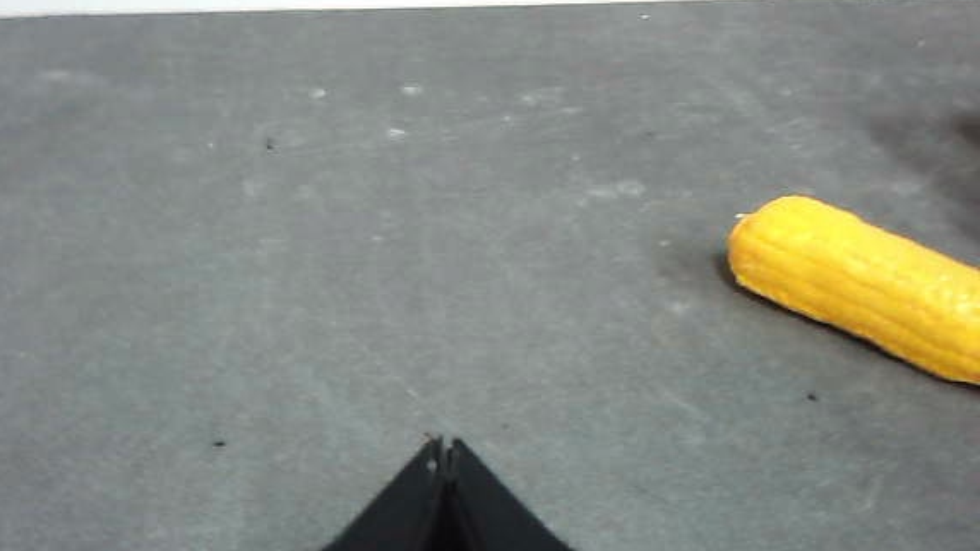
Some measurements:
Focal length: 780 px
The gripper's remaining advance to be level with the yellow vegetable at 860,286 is 17.5 cm.
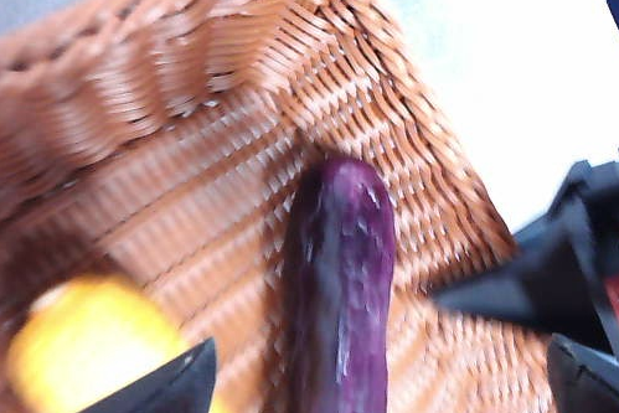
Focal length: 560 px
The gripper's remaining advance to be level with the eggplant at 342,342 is 7.8 cm.
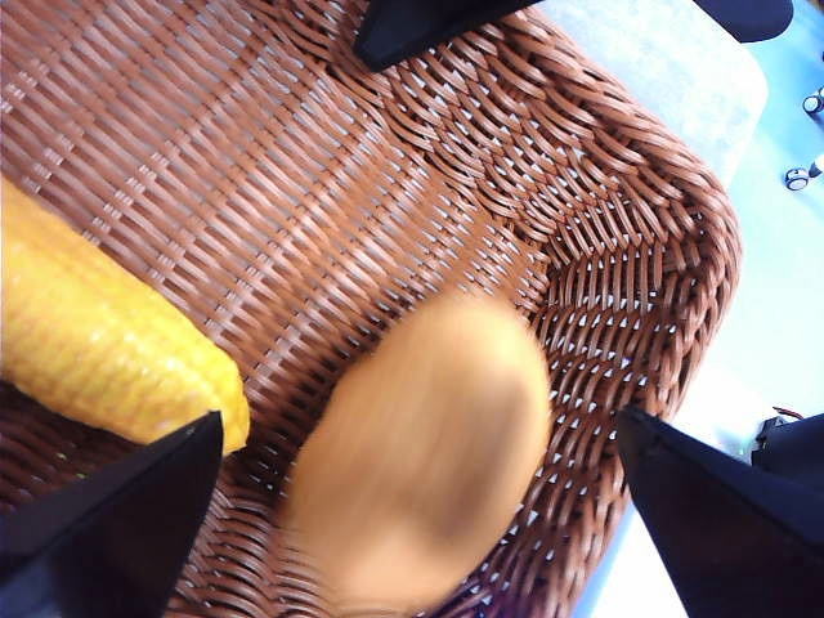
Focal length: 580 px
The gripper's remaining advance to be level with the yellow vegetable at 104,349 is 5.7 cm.
